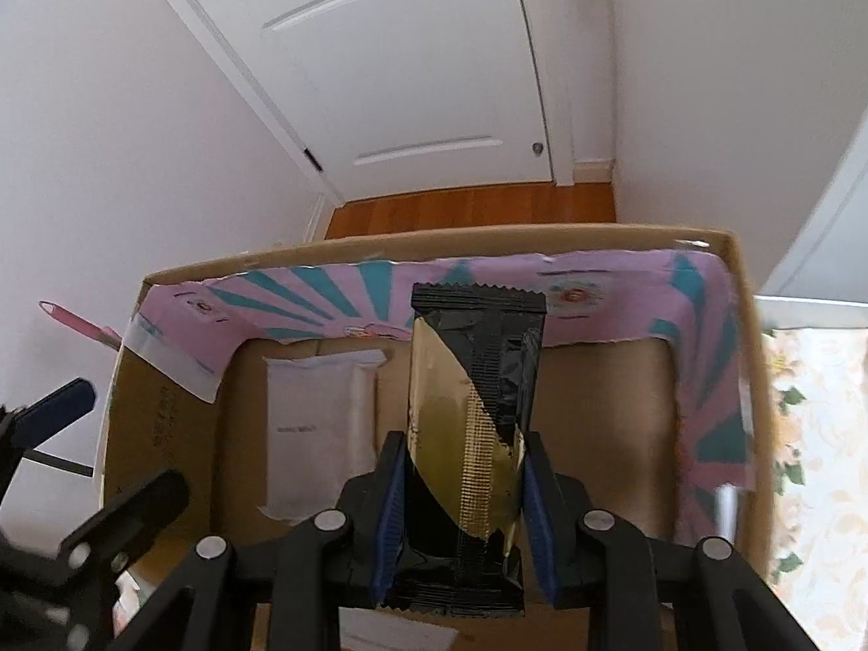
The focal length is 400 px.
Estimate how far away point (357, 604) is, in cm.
6.3
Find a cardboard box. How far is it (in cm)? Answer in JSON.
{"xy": [606, 412], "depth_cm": 19.1}
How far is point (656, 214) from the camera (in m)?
0.57
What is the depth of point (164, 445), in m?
0.20
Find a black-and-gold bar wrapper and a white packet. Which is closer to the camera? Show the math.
Black-and-gold bar wrapper: at (476, 335), depth ~ 11.0 cm
White packet: at (320, 400), depth ~ 20.7 cm
Compare the depths: 11.0 < 20.7
Answer: black-and-gold bar wrapper
